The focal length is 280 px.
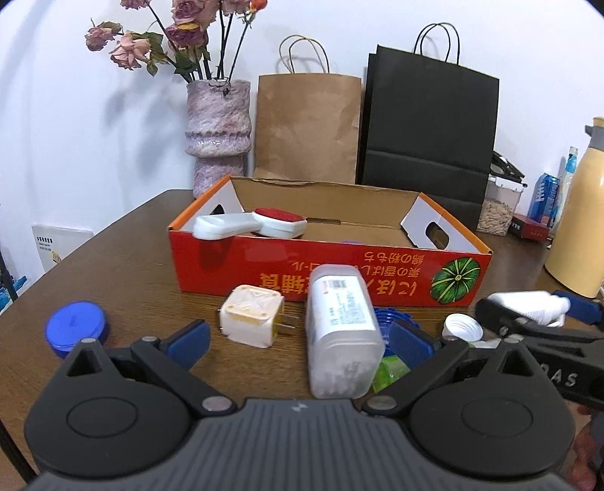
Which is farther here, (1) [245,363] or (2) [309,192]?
(2) [309,192]

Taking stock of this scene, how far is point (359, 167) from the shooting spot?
510 mm

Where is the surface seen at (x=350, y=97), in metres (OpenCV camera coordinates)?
(0.092, -0.287, 0.465)

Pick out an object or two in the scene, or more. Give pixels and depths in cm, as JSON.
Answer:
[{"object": "green spray bottle", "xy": [389, 373], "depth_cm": 16.7}, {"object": "brown paper bag", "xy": [308, 128], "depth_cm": 49.2}, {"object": "white plug adapter", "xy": [250, 321], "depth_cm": 20.7}, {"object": "blue lid", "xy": [76, 328], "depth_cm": 18.0}, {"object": "white bottle", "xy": [524, 302], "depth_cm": 13.8}, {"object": "translucent container", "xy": [339, 328], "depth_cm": 15.6}]

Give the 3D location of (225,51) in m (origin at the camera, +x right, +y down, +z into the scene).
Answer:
(-0.163, -0.434, 0.485)

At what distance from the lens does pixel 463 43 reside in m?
0.418

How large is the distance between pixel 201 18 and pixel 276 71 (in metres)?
0.227

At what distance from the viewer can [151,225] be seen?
16.54 inches

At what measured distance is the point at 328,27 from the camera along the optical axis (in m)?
0.447

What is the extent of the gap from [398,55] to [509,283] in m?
0.416

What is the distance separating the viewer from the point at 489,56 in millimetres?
419

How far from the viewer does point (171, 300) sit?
260mm

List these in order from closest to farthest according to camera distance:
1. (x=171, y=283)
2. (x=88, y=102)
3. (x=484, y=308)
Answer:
(x=484, y=308) < (x=171, y=283) < (x=88, y=102)

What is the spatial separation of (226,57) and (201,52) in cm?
12.4

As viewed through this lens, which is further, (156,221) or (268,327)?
(156,221)

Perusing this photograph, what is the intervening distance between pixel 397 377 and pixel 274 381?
87mm

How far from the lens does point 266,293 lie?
233 millimetres

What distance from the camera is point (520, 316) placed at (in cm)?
11.9
